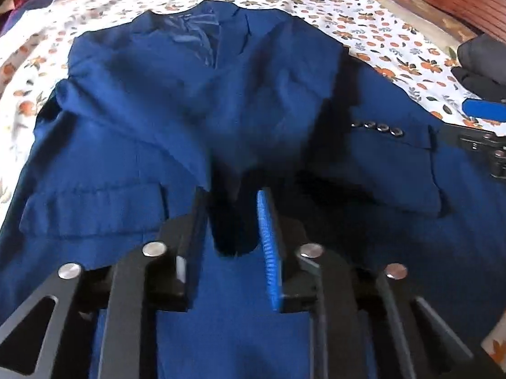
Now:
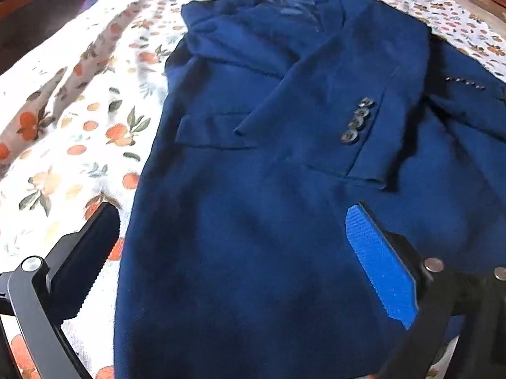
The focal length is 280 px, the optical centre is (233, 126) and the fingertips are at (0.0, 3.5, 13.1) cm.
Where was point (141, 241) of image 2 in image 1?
out of view
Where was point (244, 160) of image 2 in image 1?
[77, 254]
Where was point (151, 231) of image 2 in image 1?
out of view
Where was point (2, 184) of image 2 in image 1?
out of view
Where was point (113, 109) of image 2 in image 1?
out of view
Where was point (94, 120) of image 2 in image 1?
out of view
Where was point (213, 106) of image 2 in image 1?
[63, 181]
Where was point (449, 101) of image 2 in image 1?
[343, 169]
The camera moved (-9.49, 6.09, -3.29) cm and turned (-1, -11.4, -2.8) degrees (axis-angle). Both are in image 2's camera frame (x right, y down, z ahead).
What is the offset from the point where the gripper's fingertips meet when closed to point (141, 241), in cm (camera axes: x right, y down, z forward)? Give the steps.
In image 1: out of view, so can't triangulate
Estimated depth ~ 14.8 cm
Right of the camera ~ -5.4 cm
Down from the camera ~ 6.7 cm
From the fingertips = (right, down, depth) - fingertips = (-5.4, 6.7, 14.8) - (0.0, 3.5, 13.1) = (-5.4, 3.2, 1.7) cm
Is that point where the fingertips would close? no
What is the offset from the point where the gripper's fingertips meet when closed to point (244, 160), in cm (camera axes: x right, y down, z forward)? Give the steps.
In image 1: (77, 254)
Lens distortion: too large to triangulate
Estimated depth ~ 22.5 cm
Right of the camera = (x - centre x) * depth / focal length = (244 - 233) * 22.5 / 280 = 0.9 cm
Down from the camera = (y - centre y) * depth / focal length = (160 - 126) * 22.5 / 280 = 2.7 cm
From the fingertips = (right, down, depth) - fingertips = (0.9, 2.7, 22.5) - (0.0, 3.5, 13.1) = (0.9, -0.8, 9.4) cm
Is that point where the fingertips would close? no
